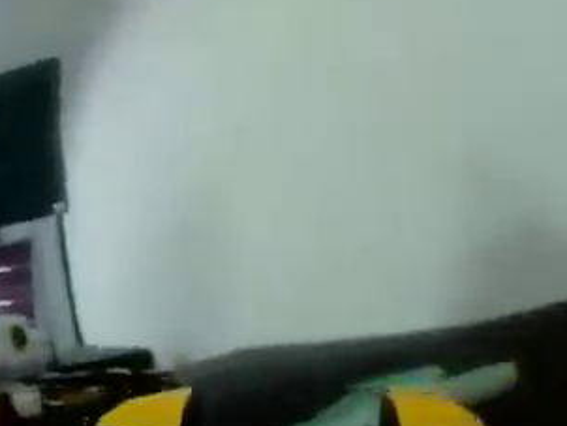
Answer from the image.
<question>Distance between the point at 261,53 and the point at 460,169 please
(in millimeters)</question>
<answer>560 millimeters</answer>
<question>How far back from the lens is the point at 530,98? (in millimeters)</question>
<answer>495 millimeters</answer>
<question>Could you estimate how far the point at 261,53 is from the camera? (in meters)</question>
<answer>0.906 meters</answer>
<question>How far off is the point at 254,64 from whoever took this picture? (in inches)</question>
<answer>36.6 inches</answer>
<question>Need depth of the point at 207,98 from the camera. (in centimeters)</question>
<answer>108.5 centimeters</answer>
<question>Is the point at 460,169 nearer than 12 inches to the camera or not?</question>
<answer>no</answer>
